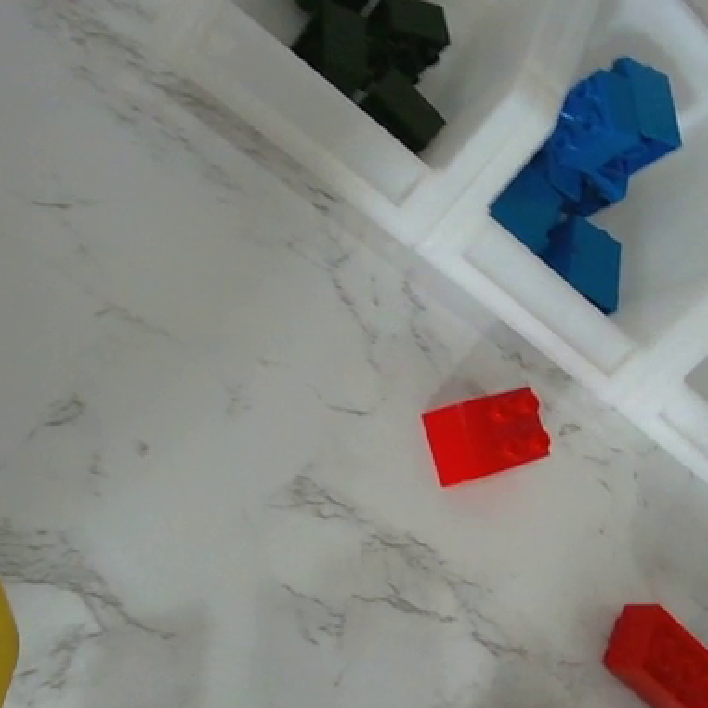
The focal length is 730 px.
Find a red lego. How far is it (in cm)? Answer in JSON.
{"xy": [664, 664], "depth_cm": 31.1}
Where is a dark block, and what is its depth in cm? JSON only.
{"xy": [393, 101], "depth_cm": 29.0}
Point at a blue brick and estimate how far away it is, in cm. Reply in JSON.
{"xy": [586, 255], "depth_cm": 33.2}
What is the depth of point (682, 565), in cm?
36.8
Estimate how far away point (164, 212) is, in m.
0.264
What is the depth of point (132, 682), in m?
0.220
